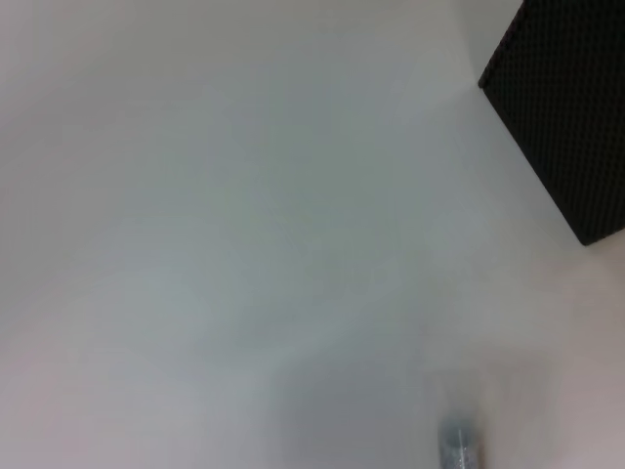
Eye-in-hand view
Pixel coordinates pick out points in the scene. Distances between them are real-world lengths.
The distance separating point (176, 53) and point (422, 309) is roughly 0.132 meters.
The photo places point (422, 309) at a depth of 0.202 meters.
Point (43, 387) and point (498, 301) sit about 0.153 meters from each other.
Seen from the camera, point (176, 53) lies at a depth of 0.226 meters.
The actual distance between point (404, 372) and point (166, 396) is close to 0.078 meters.
